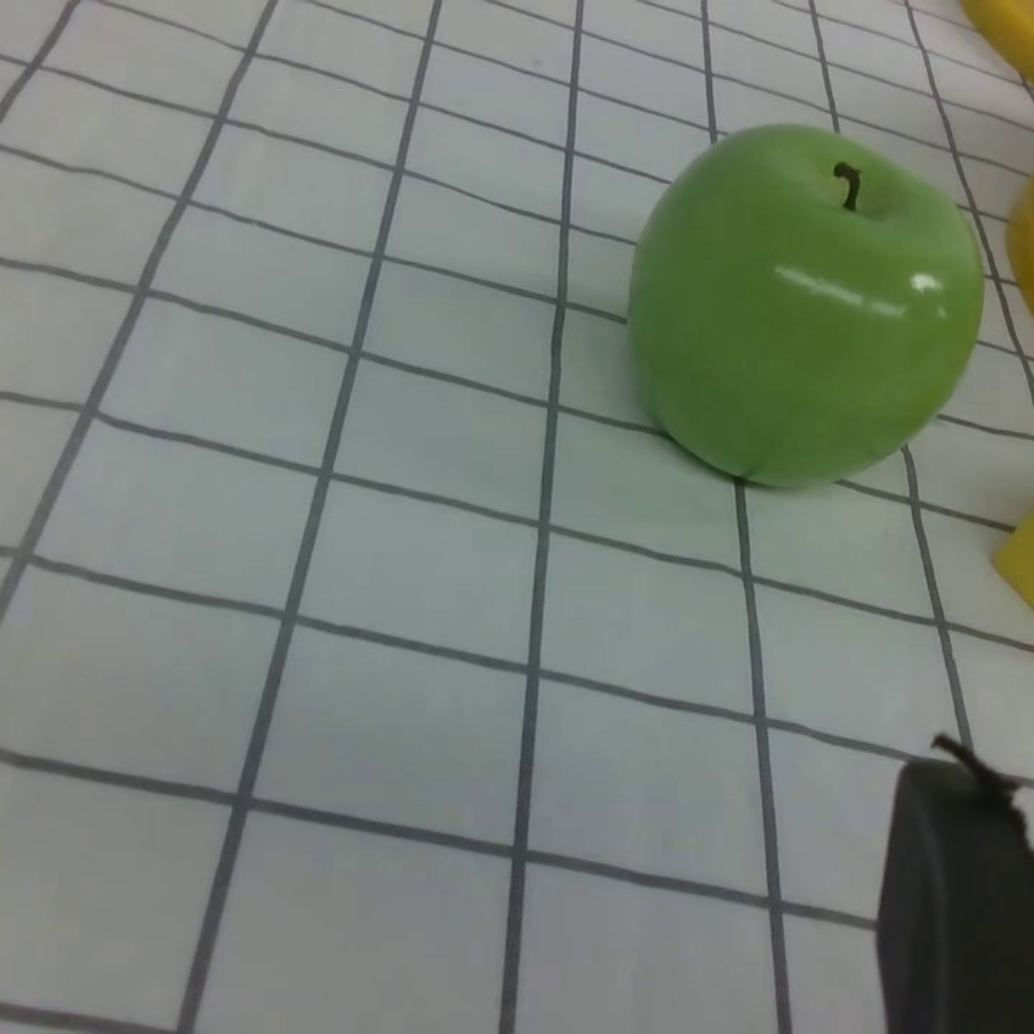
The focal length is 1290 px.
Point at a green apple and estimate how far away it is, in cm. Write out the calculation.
Location: (804, 277)
Opposite edges: (706, 462), (887, 160)
Span in pixels = √((887 − 706)² + (462 − 160)²) = 352 px
Real span ≈ 7.7 cm
Depth = focal length × real span / span in pixels = 1290 × 7.7 / 352 = 28.2 cm
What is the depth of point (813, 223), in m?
0.266
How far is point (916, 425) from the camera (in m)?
0.288
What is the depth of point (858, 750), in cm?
26.3
